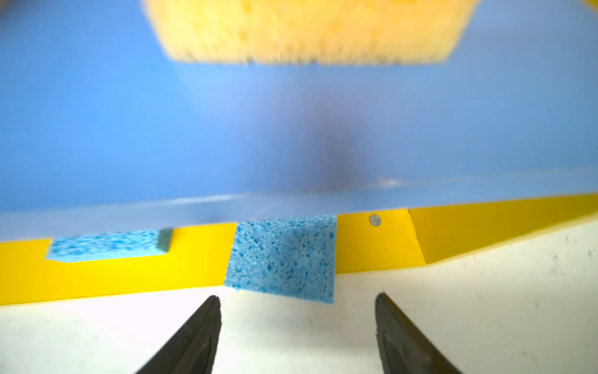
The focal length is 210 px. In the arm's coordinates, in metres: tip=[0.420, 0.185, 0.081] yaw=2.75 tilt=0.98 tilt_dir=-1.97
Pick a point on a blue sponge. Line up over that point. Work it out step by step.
Blue sponge: pixel (281, 261)
Where the gripper would land: (295, 307)
Offset right in the picture ~ -0.011 m
Offset up in the picture ~ 0.026 m
Picture right, in the arm's axes = (cos(yaw), sin(yaw)) = (cos(2.75), sin(2.75)) = (-0.924, 0.382)
Picture up, in the arm's axes = (-sin(yaw), cos(yaw)) = (-0.382, -0.924)
Move = offset right * picture right + offset up * picture up = -0.011 * (-0.924, 0.382) + 0.026 * (-0.382, -0.924) = (0.000, -0.028) m
Goal = tip + move = (0.420, 0.185) + (0.000, -0.028) = (0.420, 0.157) m
Length of the move = sqrt(0.000**2 + (-0.028)**2) = 0.028 m
Lined up to begin with (within 0.02 m)? 0.028 >= 0.02, so no
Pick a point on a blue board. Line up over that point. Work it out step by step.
Blue board: pixel (140, 141)
Where the gripper would land: (295, 307)
Offset right in the picture ~ -0.034 m
Offset up in the picture ~ 0.026 m
Picture right, in the arm's axes = (cos(yaw), sin(yaw)) = (cos(2.75), sin(2.75)) = (-0.924, 0.382)
Picture up, in the arm's axes = (-sin(yaw), cos(yaw)) = (-0.382, -0.924)
Move = offset right * picture right + offset up * picture up = -0.034 * (-0.924, 0.382) + 0.026 * (-0.382, -0.924) = (0.021, -0.037) m
Goal = tip + move = (0.420, 0.185) + (0.021, -0.037) = (0.441, 0.148) m
Length of the move = sqrt(0.021**2 + (-0.037)**2) = 0.043 m
Lined up to begin with (within 0.02 m)? 0.043 >= 0.02, so no
